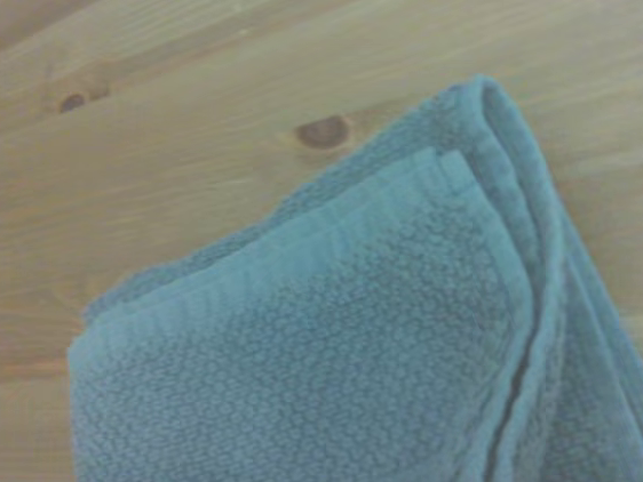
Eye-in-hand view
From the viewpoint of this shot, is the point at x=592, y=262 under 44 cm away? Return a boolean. true
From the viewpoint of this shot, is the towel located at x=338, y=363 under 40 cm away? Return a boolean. true
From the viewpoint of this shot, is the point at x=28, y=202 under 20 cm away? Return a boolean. false
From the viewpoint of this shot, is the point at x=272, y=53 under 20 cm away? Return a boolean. false
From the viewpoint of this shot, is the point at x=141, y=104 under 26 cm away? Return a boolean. false
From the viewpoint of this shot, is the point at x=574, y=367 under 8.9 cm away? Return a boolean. false
